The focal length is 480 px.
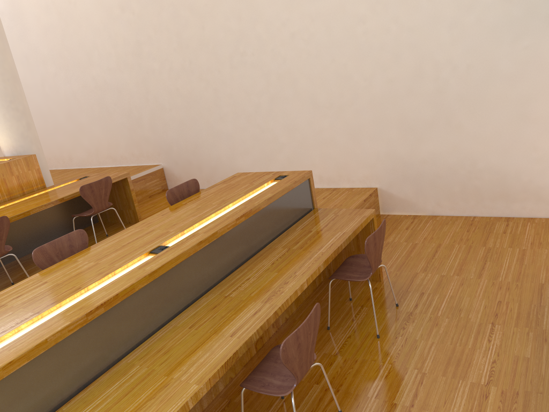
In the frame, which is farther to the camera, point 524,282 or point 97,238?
point 97,238

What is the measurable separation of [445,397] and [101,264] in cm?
200

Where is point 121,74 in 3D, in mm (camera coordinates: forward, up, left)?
(6592, 1818, 2122)

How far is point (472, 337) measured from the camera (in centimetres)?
294

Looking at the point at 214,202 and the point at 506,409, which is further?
the point at 214,202

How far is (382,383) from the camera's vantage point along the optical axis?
2.69 m

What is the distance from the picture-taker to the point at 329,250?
121 inches

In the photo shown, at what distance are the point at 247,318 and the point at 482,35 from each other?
3363 mm

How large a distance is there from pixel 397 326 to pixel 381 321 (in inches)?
4.9

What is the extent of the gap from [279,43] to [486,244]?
2.98 meters

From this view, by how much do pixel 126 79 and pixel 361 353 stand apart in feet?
17.0

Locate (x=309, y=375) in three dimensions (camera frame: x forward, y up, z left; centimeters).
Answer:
(287, -102, -21)

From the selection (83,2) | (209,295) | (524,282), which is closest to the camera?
(209,295)

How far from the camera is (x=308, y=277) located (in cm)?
277

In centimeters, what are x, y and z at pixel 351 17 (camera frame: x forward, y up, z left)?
(472, 187, -76)

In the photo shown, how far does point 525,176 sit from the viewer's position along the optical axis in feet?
14.5

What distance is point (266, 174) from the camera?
13.3 feet

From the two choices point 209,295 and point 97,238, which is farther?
point 97,238

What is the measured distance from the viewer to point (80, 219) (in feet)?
18.5

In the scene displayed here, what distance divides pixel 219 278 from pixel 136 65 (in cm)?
444

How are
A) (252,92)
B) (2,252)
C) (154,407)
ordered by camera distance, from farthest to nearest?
(252,92), (2,252), (154,407)

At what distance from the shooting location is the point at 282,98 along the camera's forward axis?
5.43m

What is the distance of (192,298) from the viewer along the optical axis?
272 cm
